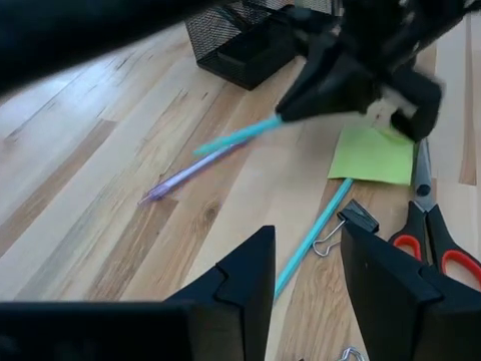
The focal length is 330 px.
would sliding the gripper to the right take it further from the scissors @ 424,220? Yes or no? No
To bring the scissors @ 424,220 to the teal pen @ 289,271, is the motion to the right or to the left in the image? Left
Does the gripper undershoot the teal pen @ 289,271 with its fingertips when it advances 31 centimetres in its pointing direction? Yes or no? No
